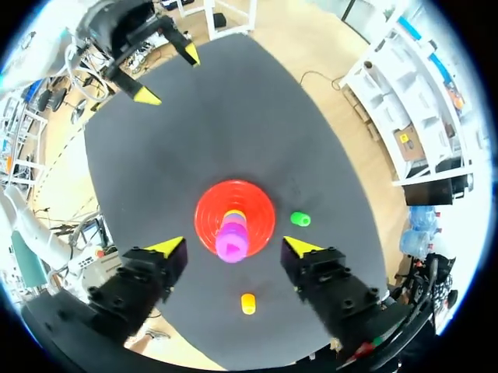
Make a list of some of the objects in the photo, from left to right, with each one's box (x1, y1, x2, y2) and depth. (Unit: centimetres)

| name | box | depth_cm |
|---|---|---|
| red plate | [195, 180, 275, 256] | 33.6 |
| purple plastic cup | [216, 222, 249, 263] | 14.7 |
| yellow plastic cylinder | [241, 293, 256, 315] | 30.9 |
| green plastic cylinder | [290, 211, 310, 227] | 31.9 |
| cardboard box | [342, 87, 359, 106] | 113.3 |
| cardboard box | [354, 103, 370, 123] | 109.7 |
| cardboard box | [366, 123, 381, 142] | 107.3 |

